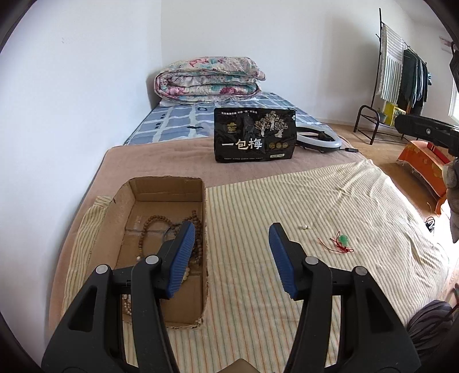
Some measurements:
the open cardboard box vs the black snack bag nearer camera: The open cardboard box.
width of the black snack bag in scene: 14.8 cm.
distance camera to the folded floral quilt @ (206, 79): 100.8 cm.
